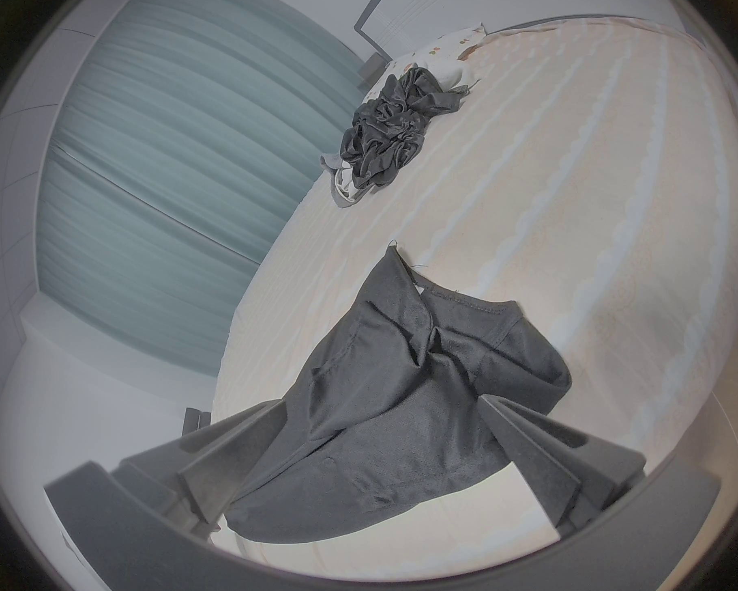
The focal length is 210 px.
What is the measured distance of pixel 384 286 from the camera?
226 millimetres

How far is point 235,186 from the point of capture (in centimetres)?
123.6

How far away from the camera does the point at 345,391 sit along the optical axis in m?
0.204

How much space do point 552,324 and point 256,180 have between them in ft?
5.540

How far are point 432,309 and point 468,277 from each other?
0.043 m

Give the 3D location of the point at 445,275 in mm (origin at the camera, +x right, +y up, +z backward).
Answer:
(72, 19, -191)

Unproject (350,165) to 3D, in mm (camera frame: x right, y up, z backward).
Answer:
(-41, 270, -397)

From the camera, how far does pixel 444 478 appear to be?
10.0 cm

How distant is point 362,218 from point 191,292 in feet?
6.315

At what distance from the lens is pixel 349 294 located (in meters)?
0.301

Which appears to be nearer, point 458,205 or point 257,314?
point 458,205

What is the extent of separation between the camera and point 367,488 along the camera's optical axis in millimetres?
134

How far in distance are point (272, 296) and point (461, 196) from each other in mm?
625

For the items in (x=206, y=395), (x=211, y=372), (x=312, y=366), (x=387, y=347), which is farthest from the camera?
(x=211, y=372)

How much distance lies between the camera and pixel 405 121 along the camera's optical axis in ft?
1.140

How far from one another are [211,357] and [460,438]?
266.0cm

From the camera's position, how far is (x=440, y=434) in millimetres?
120

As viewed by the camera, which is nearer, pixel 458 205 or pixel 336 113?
pixel 458 205

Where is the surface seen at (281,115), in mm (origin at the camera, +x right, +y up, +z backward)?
(-589, 1183, -1074)

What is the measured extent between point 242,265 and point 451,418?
1846mm

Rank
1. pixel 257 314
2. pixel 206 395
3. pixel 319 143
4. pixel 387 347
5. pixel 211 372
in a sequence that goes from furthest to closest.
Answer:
pixel 211 372, pixel 206 395, pixel 319 143, pixel 257 314, pixel 387 347

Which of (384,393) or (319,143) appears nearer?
(384,393)

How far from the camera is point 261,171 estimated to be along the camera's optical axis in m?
1.246
